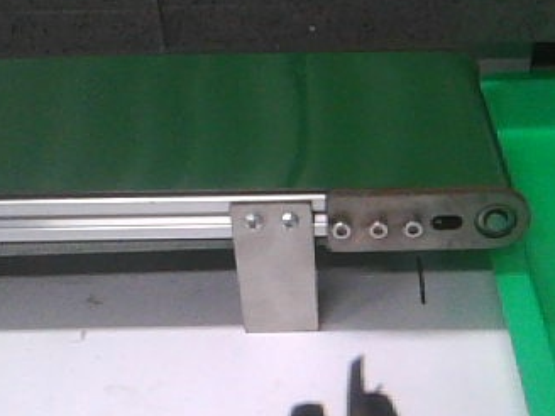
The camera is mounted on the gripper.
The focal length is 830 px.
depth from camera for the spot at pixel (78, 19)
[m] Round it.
0.50 m
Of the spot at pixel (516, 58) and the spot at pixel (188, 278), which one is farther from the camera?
The spot at pixel (516, 58)
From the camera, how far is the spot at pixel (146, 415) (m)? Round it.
0.33 m
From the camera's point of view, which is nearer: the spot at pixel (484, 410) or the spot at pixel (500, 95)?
The spot at pixel (484, 410)
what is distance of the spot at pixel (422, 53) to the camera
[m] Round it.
0.45 m
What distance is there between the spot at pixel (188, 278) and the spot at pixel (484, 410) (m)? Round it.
0.16 m
